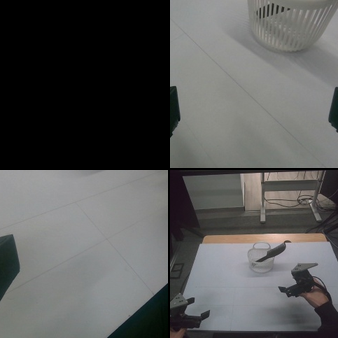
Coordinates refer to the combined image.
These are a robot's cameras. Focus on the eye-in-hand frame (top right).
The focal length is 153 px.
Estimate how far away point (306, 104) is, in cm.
20.4
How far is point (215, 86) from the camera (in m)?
0.231
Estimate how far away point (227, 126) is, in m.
0.200
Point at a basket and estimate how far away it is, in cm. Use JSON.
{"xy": [295, 26], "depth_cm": 19.8}
